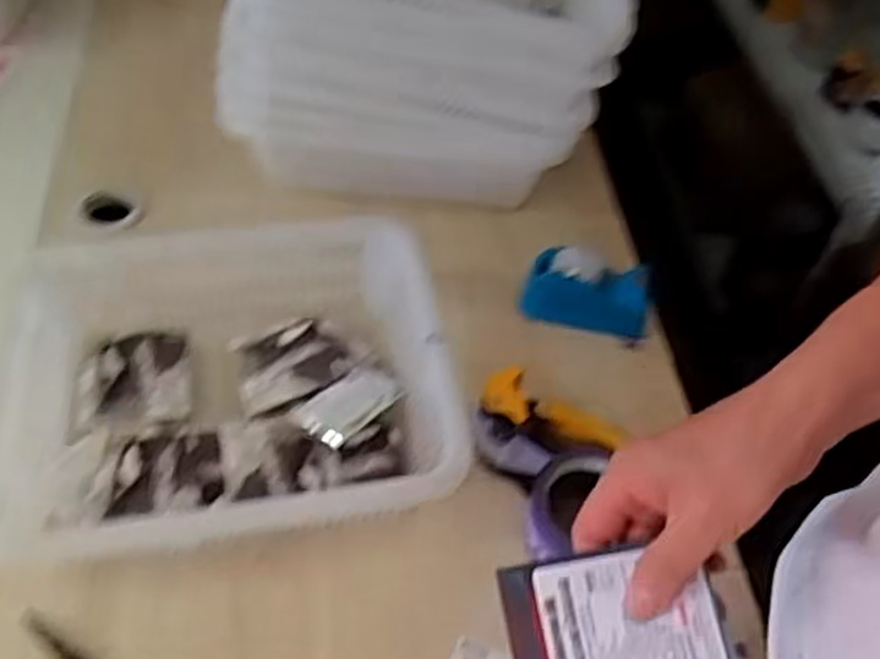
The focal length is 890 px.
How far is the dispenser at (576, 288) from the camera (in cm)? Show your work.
Edge pixels: (524, 279), (650, 307)
Real size ~ 12.2 cm
Apparent size = sqrt((650 - 524)**2 + (307 - 279)**2) = 129 px
Depth = focal length * real size / apparent size = 890 * 12.2 / 129 = 84.2 cm
